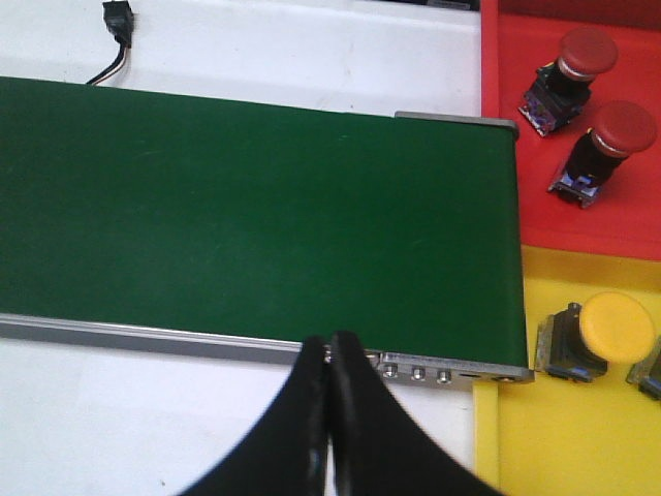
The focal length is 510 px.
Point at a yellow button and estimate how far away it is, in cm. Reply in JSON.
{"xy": [618, 333], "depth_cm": 26.7}
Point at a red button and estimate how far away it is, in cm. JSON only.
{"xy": [589, 51], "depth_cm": 34.4}
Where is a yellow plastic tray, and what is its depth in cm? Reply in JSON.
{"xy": [552, 436], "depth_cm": 31.6}
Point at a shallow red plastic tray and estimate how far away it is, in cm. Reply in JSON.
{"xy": [621, 226], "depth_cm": 37.8}
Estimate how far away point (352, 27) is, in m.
0.447
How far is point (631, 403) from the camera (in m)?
0.325
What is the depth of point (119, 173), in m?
0.306
